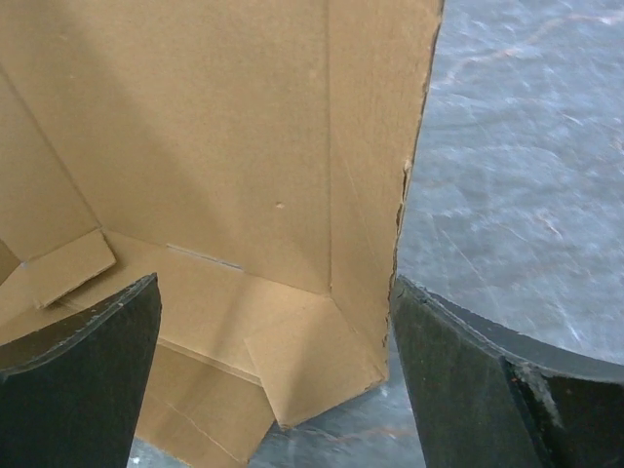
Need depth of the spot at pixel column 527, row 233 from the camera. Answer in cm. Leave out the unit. 27.2
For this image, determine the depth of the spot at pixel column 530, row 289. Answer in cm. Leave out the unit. 25.0
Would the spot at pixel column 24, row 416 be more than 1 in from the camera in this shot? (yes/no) Yes
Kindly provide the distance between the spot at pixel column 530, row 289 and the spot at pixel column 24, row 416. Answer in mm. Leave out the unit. 252
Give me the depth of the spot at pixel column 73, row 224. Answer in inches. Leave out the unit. 10.5
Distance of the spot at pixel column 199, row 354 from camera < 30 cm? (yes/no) Yes
